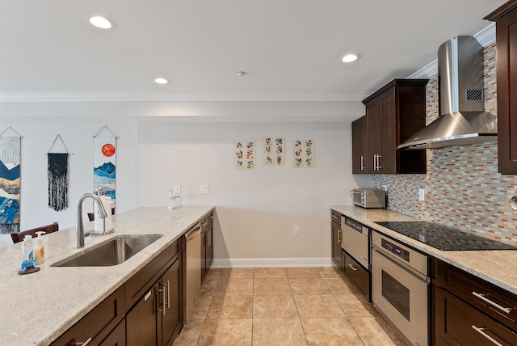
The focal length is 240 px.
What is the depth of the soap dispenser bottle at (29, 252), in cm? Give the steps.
Endpoints: (26, 235), (24, 269)
Real size ≈ 17.0 cm
Apparent size = √((26 − 24)² + (269 − 235)²) = 34 px
Depth = focal length × real size ÷ apparent size = 240 × 17.0 ÷ 34 = 120.0 cm
